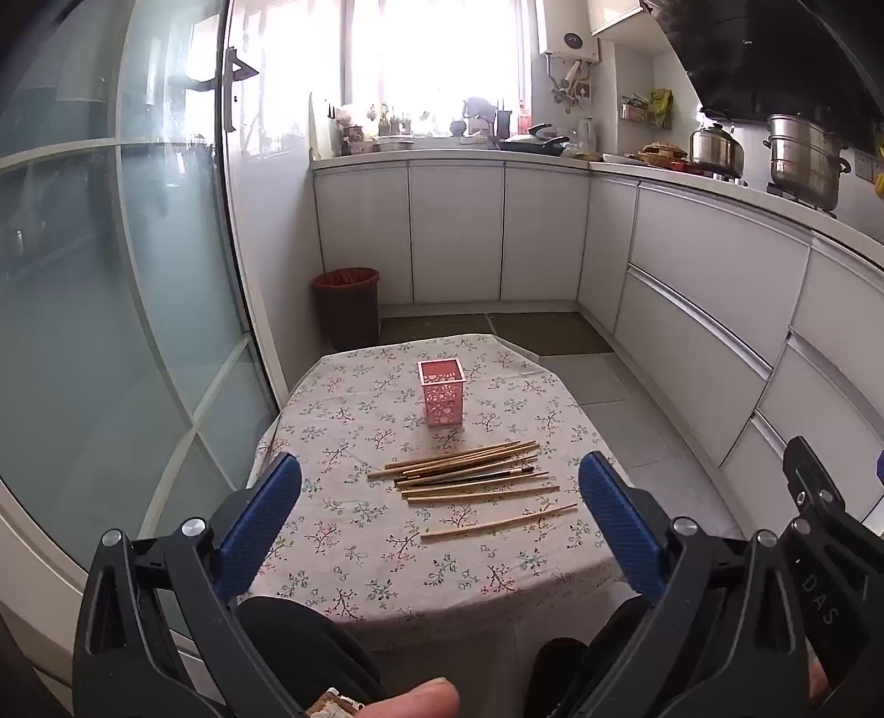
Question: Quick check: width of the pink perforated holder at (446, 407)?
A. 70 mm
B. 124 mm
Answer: A

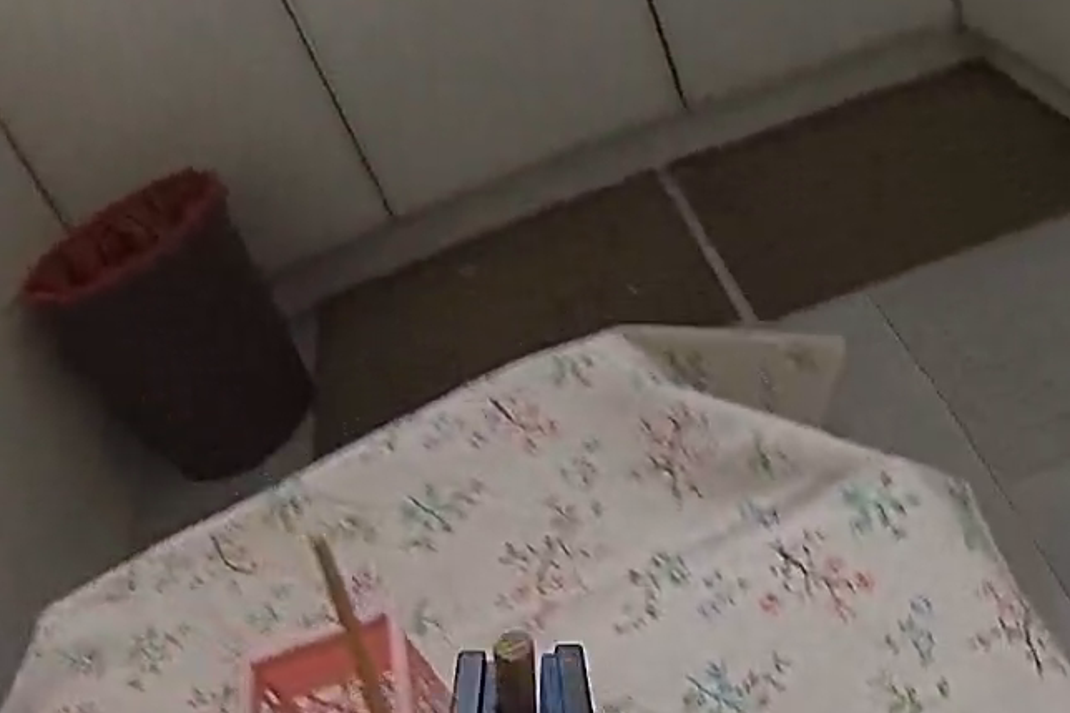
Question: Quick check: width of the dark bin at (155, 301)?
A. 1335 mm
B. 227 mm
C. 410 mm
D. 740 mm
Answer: B

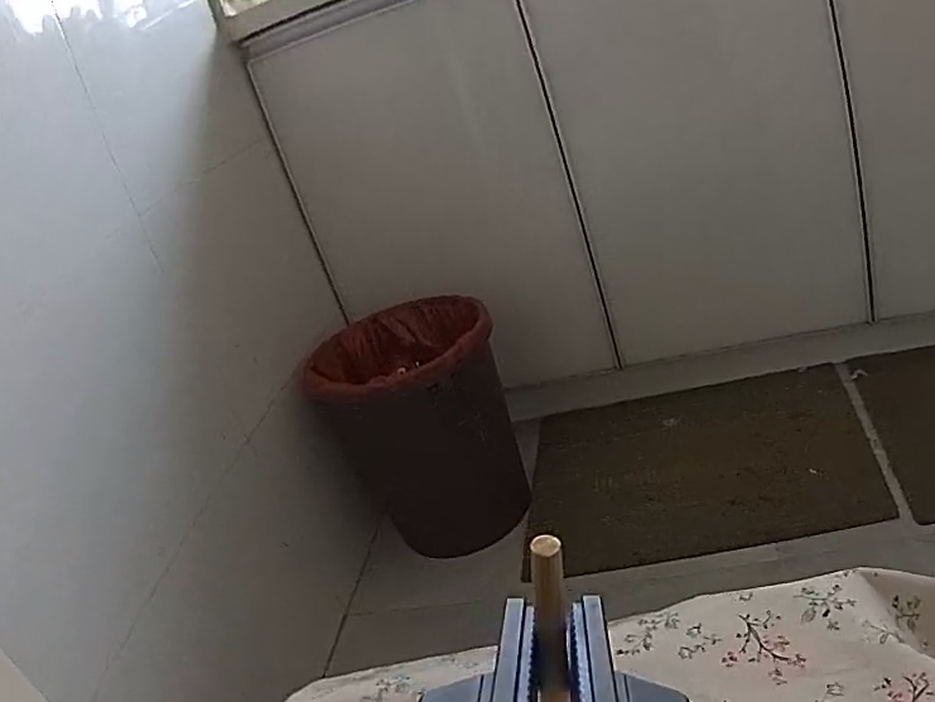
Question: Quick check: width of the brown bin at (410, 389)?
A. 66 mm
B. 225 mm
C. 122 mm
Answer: B

